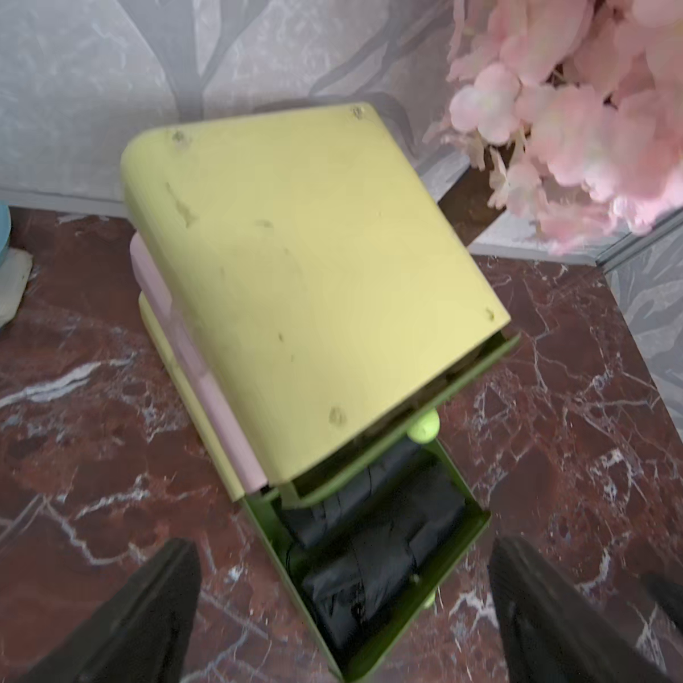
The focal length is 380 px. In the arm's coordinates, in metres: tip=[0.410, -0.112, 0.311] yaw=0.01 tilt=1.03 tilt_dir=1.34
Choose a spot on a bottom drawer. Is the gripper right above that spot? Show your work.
Bottom drawer: pixel (355, 660)
Where the gripper would land: (222, 566)
Offset right in the image ≈ 0.109 m
Offset up in the image ≈ -0.063 m
Image right, in the arm's axes = (cos(yaw), sin(yaw)) = (cos(0.01), sin(0.01)) = (1.000, 0.010)
Image up, in the arm's axes = (-sin(yaw), cos(yaw)) = (-0.010, 1.000)
Move = offset right × image right + offset up × image up = 0.109 × (1.000, 0.010) + (-0.063) × (-0.010, 1.000) = (0.110, -0.062) m
Target = tip + move = (0.410, -0.112) + (0.110, -0.062) = (0.520, -0.174) m
Distance to move = √(0.110² + (-0.062)²) = 0.126 m
Lined up (within 0.02 m)? 0.126 ≥ 0.02, so no
